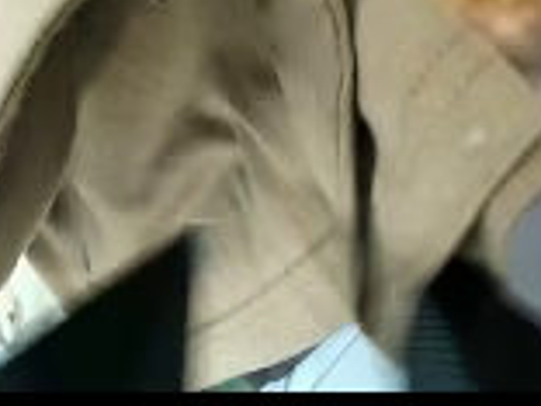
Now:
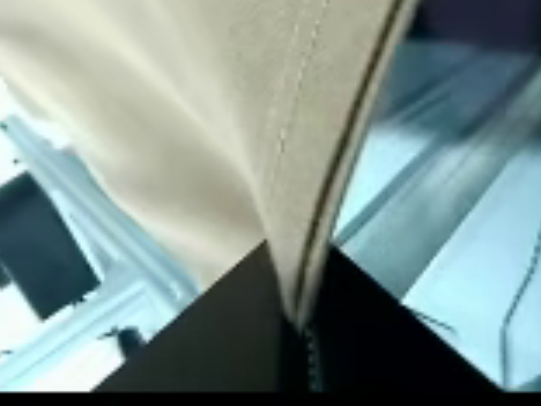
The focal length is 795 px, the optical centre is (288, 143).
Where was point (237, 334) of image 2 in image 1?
on the gripper
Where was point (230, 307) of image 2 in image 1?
on the gripper
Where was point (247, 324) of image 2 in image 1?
on the gripper
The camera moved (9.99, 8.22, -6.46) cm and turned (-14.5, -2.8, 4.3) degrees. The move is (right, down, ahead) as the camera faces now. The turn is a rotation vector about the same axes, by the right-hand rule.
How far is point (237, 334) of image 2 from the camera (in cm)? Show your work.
Match in image 1: it moves with the camera, so can't triangulate
Estimated depth ≈ 13.7 cm
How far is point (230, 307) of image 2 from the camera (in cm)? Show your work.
Match in image 1: it moves with the camera, so can't triangulate
Estimated depth ≈ 14.8 cm
